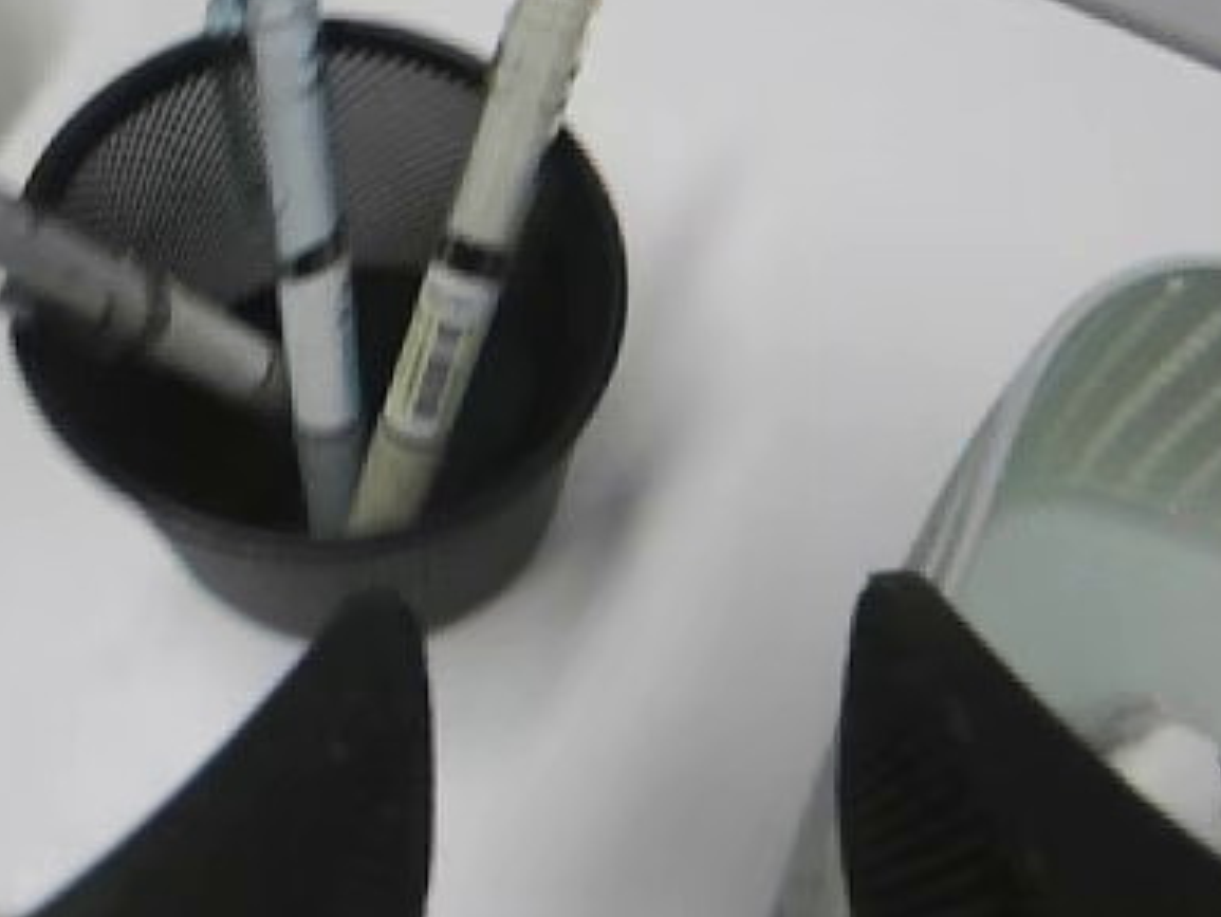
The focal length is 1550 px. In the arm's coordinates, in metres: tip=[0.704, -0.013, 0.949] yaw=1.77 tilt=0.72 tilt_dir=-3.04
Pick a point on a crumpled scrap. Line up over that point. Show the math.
Crumpled scrap: at (1216, 772)
Spot straight below the gripper: (550, 788)
Error right in the image ~ 0.130 m
Error up in the image ~ 0.002 m
Image right, in the arm's axes = (cos(yaw), sin(yaw)) = (cos(1.77), sin(1.77)) = (-0.198, 0.980)
Image up, in the arm's axes = (-sin(yaw), cos(yaw)) = (-0.980, -0.198)
Move = error right * image right + error up * image up = 0.130 * (-0.198, 0.980) + 0.002 * (-0.980, -0.198) = (-0.028, 0.127) m
Target = tip + move = (0.704, -0.013) + (-0.028, 0.127) = (0.676, 0.114) m
Distance to move = sqrt((-0.028)**2 + 0.127**2) = 0.130 m
Lined up before the move (within 0.02 m)? 0.130 >= 0.02, so no
